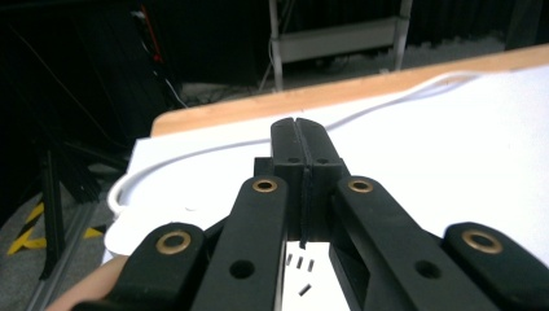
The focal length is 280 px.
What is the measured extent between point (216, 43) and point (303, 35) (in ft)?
1.883

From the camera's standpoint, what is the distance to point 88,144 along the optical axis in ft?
4.000

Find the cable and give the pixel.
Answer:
[389, 103]

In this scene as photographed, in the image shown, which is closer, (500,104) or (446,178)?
(446,178)

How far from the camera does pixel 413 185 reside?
23.9 centimetres

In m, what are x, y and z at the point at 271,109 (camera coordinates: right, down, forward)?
(-0.005, -0.063, 0.383)

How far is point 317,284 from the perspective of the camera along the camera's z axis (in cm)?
14.8

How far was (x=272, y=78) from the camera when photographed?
2.061m

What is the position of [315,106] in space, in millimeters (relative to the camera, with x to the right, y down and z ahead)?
(54, -65, 374)

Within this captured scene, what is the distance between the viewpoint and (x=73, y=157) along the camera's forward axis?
43.72 inches

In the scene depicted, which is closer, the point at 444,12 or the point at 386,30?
the point at 386,30

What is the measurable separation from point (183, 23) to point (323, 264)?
6.443ft

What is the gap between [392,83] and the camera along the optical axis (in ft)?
1.341

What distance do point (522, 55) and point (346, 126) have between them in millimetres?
371

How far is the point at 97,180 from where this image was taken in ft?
4.239

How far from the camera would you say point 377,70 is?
2042 mm

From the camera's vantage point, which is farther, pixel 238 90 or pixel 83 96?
pixel 238 90

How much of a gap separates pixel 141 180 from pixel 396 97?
311mm
